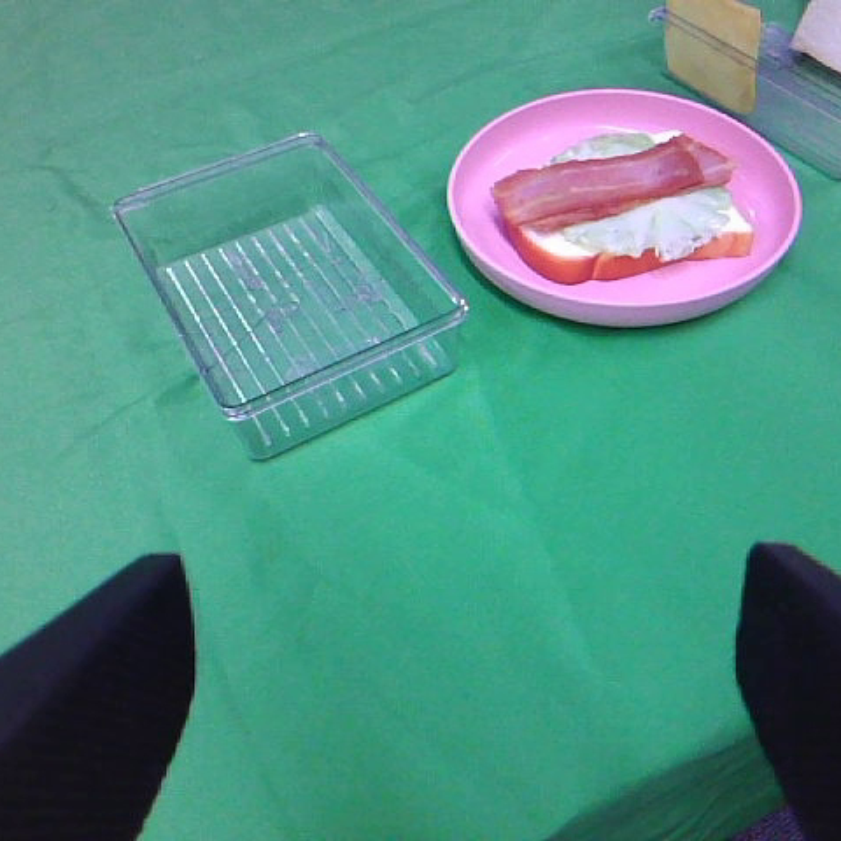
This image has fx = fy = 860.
> Looking at this picture, how long is the bacon at x=554, y=197?
1) 15.0cm 2) 32.9cm
1)
> Is the breadth of the sandwich at x=628, y=202 smaller than 30cm?
1) No 2) Yes
2)
